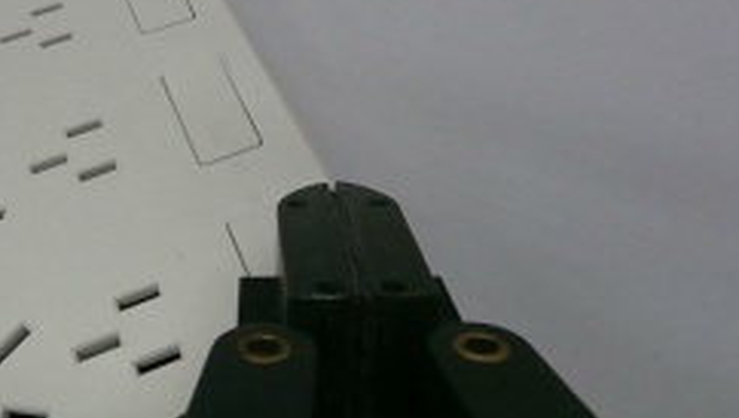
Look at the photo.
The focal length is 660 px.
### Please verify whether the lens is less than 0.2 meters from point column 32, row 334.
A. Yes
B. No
A

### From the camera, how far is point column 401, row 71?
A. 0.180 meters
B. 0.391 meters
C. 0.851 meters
A

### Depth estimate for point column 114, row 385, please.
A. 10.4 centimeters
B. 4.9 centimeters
A

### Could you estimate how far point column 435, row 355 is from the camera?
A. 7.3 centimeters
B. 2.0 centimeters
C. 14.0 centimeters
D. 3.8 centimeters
A

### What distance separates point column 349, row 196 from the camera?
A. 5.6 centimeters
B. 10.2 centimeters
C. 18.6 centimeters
B

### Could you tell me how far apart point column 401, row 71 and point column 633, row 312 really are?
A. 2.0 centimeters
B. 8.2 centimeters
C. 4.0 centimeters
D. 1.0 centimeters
B

